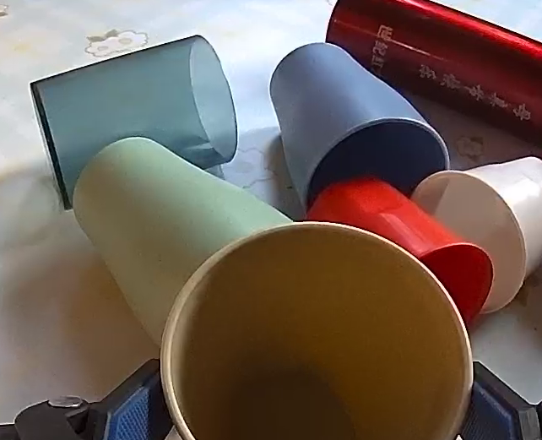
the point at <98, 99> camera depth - 11.3 inches.
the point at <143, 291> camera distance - 9.1 inches.
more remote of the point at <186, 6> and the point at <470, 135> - The point at <186, 6>.
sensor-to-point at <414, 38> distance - 14.9 inches.
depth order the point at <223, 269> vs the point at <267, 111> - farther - The point at <267, 111>.
